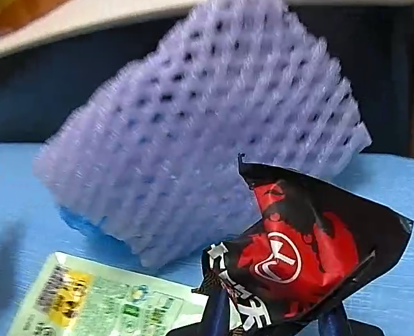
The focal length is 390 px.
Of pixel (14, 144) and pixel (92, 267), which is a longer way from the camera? pixel (14, 144)
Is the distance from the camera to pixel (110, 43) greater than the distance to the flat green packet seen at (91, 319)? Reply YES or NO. YES
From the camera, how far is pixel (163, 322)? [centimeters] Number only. 16.7
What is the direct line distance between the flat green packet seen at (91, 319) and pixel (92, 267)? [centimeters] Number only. 3.2
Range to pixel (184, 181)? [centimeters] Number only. 17.0
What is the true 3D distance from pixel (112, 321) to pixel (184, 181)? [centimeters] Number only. 7.9
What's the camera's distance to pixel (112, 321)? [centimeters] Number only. 17.6
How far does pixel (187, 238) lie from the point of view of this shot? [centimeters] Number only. 18.2
